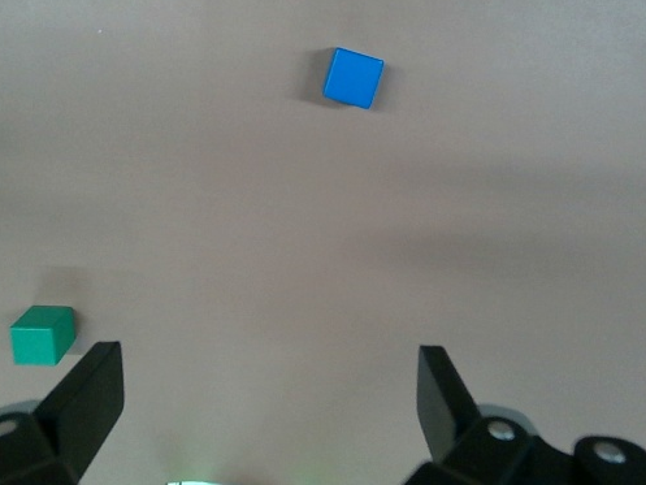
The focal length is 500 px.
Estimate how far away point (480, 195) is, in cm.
58.0
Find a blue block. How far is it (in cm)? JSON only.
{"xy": [352, 78], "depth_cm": 49.6}
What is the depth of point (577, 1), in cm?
52.7
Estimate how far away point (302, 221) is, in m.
0.584
